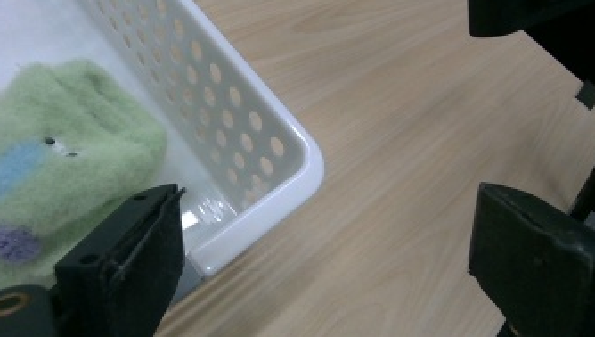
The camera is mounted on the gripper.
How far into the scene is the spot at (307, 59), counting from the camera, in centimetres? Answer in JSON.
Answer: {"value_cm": 30.5}
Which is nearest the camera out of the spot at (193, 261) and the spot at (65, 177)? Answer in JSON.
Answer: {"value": "spot at (193, 261)"}
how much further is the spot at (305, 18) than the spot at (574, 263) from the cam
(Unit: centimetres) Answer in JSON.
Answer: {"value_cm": 26.7}
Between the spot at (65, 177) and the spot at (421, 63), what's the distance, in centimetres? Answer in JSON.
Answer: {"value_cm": 30.1}
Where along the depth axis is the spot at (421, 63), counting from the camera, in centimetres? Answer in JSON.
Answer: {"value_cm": 35.0}
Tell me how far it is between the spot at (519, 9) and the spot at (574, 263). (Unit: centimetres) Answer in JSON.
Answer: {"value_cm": 10.1}
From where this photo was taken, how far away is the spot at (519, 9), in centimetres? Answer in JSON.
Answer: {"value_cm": 13.0}
